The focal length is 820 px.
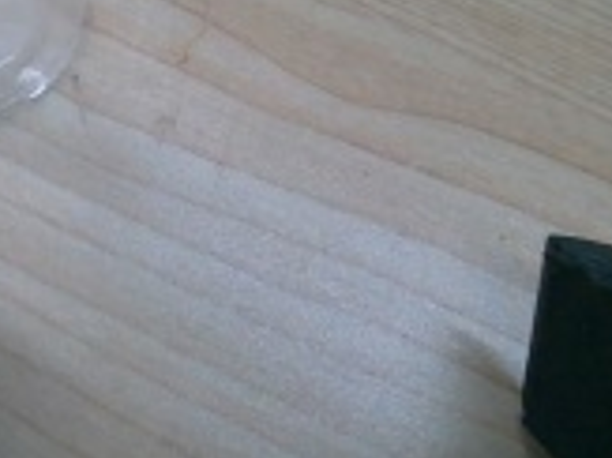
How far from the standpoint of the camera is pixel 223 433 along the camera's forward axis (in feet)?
0.33

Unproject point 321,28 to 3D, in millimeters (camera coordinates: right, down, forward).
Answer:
(2, -33, 136)

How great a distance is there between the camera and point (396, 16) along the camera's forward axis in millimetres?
140

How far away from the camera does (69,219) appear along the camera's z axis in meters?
0.11

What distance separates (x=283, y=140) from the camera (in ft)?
0.41

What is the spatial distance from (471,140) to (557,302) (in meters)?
0.05

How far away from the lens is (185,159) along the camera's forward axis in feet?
0.39

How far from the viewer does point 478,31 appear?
14.1 cm

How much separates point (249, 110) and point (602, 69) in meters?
0.06

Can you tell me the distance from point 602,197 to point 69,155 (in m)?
0.08

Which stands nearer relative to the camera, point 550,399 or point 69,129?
point 550,399

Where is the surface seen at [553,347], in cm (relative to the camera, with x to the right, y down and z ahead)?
(2.4, 1.2, 8.9)

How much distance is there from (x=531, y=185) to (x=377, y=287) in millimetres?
30

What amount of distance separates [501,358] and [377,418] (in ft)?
0.06

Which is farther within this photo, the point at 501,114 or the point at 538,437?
the point at 501,114

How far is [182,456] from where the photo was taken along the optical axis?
0.10 m

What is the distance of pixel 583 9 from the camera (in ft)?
0.48

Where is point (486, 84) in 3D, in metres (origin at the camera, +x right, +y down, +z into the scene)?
(0.027, -0.023, 0.136)

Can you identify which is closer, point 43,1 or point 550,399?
point 550,399

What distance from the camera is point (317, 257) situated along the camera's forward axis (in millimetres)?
116

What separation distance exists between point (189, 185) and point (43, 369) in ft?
0.11
